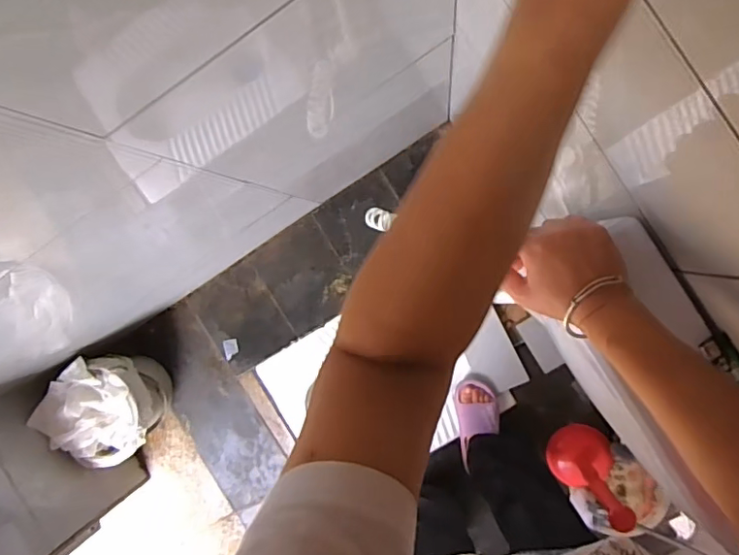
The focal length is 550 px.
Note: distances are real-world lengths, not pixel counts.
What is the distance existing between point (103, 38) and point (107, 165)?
0.34m

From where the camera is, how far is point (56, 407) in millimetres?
1287

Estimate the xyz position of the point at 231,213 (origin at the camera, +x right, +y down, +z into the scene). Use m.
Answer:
(-0.358, -0.165, 1.414)

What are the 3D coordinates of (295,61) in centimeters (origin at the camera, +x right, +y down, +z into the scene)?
(-19.9, -57.9, 146.5)

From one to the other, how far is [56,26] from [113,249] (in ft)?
1.79

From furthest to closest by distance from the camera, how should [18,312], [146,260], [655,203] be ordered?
[146,260]
[18,312]
[655,203]

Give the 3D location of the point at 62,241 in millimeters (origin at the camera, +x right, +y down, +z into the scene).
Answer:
(-756, -90, 1344)

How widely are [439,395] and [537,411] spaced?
1151 millimetres

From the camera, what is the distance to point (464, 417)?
1.35 meters

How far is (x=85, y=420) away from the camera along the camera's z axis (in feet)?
4.19

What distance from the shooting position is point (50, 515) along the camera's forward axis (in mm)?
1274

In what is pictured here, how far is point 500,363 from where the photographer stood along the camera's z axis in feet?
4.49

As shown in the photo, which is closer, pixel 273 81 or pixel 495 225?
pixel 495 225

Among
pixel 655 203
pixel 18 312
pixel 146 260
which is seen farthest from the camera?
pixel 146 260

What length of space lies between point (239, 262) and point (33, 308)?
0.49 metres

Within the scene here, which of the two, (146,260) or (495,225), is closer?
(495,225)

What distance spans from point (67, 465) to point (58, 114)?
89.5 centimetres

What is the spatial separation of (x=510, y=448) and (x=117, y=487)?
1.01 metres

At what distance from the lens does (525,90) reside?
213 millimetres

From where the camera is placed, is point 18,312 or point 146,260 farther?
point 146,260

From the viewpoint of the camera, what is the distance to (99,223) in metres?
1.39

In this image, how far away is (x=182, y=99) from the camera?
55.79 inches

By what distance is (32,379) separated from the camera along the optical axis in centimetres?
123.4
